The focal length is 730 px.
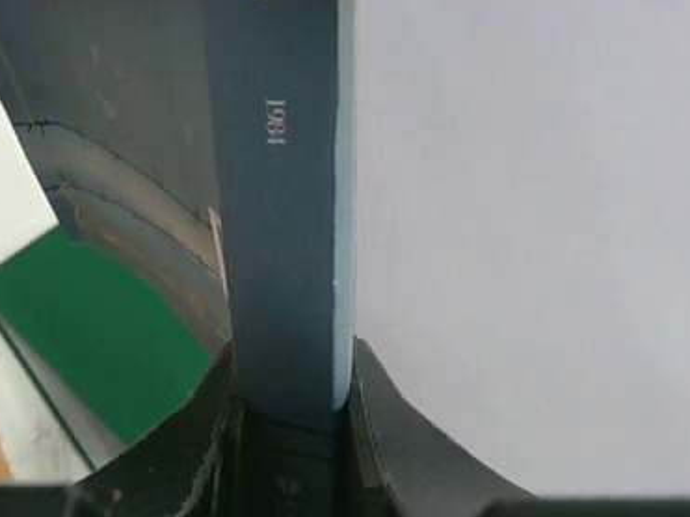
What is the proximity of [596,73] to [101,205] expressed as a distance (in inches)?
27.71

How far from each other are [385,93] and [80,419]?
482 millimetres

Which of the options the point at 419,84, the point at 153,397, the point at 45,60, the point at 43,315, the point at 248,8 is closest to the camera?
the point at 248,8

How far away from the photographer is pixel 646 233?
83.9 centimetres

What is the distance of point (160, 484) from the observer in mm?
73

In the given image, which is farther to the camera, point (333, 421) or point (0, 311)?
point (0, 311)

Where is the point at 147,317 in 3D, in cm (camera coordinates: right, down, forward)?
(-22.6, 6.7, 82.4)

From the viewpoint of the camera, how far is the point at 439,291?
3.009ft

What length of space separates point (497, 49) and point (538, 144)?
11.5 cm

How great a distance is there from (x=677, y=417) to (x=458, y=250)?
1.143 feet

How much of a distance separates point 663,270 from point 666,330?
7.9 centimetres

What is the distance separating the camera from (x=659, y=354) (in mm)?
896

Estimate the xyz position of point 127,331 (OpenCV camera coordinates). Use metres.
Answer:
(-0.238, 0.080, 0.785)

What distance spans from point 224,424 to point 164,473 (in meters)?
0.017

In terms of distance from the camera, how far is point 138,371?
0.766 meters

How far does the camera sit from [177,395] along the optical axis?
79.3 cm

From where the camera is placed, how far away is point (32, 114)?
0.171 meters

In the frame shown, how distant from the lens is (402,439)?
8.8cm

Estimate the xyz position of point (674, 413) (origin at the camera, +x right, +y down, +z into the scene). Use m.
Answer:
(0.408, 0.193, 0.924)

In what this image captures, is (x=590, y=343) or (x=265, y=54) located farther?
(x=590, y=343)

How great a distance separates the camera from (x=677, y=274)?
85.1cm

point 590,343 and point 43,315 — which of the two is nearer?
point 43,315

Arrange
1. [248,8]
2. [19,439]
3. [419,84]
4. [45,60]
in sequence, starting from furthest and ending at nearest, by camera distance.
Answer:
1. [419,84]
2. [19,439]
3. [45,60]
4. [248,8]
